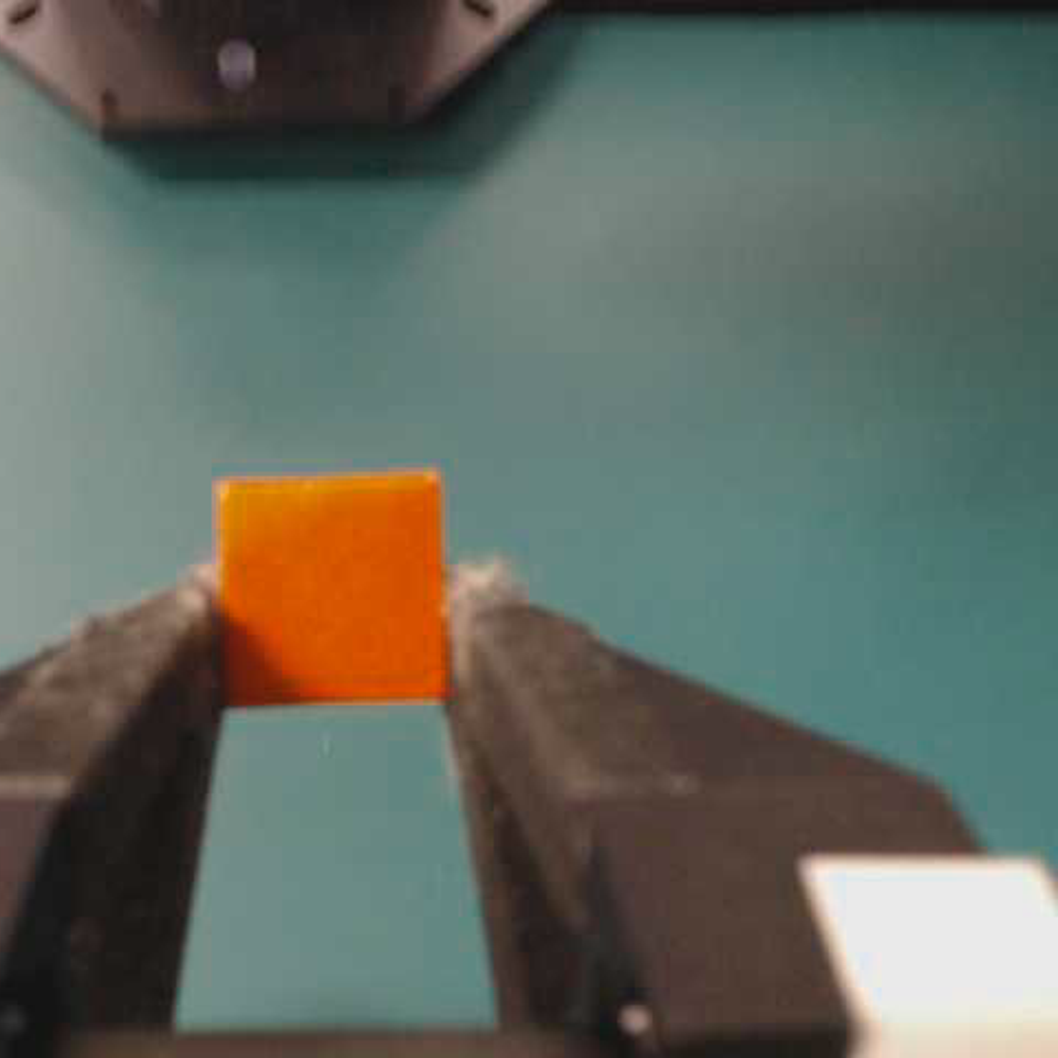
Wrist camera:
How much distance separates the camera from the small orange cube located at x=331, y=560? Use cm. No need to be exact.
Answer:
16
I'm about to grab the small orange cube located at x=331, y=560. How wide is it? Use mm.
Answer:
24
